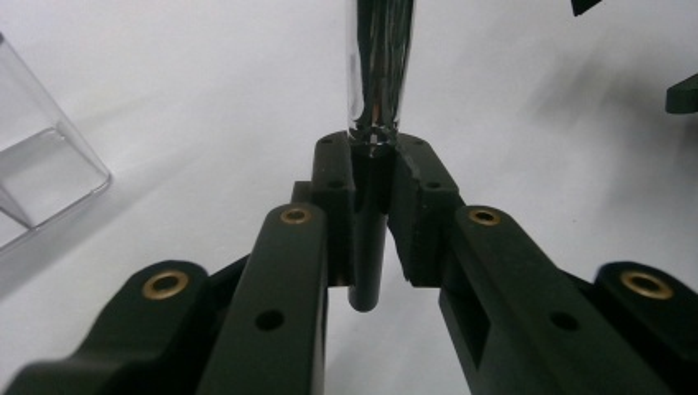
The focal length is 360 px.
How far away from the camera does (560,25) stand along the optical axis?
32.4 cm

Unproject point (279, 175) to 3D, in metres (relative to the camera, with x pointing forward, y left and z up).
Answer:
(0.210, 0.041, 0.013)

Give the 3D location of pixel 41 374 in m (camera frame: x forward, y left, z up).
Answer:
(0.040, 0.035, -0.020)

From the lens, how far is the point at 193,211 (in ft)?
0.629

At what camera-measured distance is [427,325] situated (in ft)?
0.572

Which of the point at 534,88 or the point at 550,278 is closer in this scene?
the point at 550,278

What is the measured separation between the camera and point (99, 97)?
225mm

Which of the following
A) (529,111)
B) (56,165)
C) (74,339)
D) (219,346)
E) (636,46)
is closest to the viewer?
(219,346)

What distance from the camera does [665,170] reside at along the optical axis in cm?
24.5

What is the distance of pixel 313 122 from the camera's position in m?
0.233

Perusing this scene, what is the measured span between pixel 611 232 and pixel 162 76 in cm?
30.3

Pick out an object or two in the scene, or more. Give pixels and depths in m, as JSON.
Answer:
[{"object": "black-handled shiny metal spoon", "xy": [379, 74], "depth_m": 0.087}]

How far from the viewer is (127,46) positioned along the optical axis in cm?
25.2

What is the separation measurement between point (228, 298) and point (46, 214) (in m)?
0.168

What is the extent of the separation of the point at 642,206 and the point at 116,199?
314 mm

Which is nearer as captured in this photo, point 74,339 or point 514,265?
point 514,265

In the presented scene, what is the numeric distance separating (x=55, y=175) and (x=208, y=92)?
0.323 ft

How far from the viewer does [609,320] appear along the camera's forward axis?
0.200 ft
